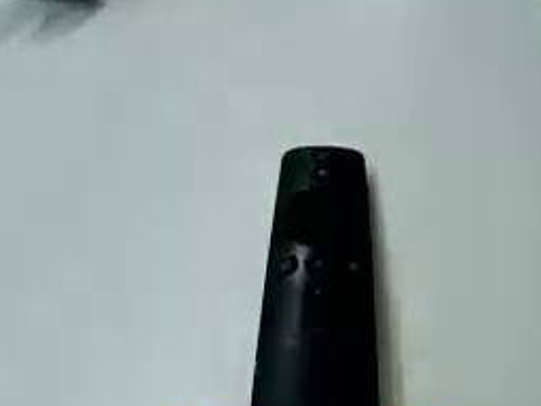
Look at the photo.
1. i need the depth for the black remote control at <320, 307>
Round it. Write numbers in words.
thirteen centimetres
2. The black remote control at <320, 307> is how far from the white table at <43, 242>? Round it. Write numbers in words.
sixteen centimetres
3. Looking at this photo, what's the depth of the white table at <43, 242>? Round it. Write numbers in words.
twenty-one centimetres
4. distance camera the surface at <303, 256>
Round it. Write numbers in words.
fourteen centimetres
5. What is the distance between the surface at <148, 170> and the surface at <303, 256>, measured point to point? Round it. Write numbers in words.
twelve centimetres
